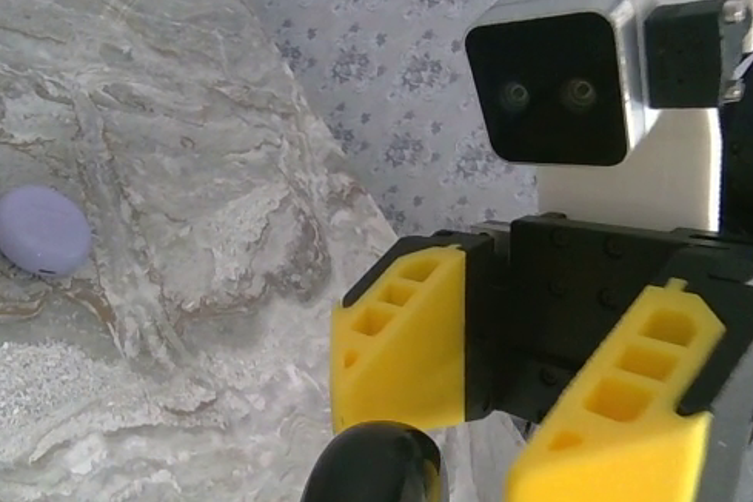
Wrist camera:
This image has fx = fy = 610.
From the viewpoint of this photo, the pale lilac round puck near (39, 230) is 306 mm away.
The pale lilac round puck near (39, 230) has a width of 49 mm.
